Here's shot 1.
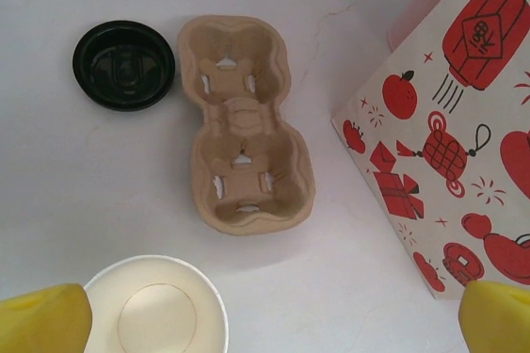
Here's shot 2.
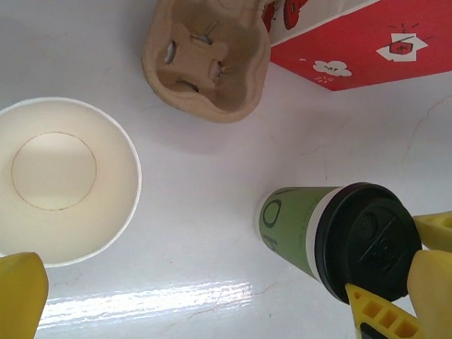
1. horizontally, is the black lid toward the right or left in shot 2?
right
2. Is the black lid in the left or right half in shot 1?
left
